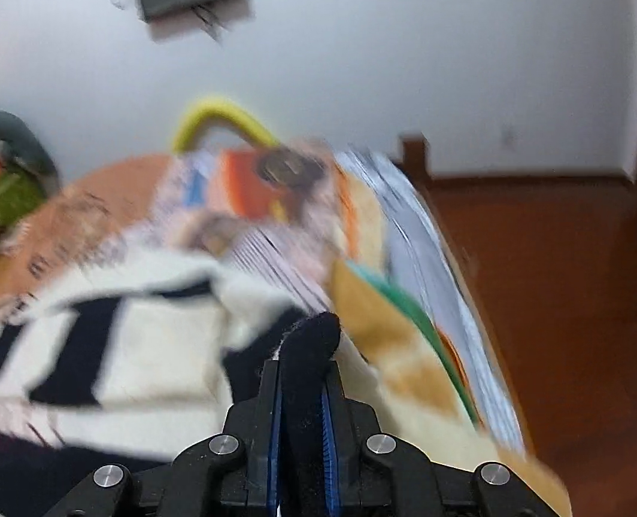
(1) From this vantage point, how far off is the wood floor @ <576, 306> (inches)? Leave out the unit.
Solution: 40.1
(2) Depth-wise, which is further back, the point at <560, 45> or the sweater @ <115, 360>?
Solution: point at <560, 45>
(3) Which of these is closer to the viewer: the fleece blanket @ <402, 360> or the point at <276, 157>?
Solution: fleece blanket @ <402, 360>
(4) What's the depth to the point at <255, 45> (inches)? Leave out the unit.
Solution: 48.9
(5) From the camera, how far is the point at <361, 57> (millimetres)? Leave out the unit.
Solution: 1286
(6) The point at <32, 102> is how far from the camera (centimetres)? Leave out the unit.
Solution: 124.6
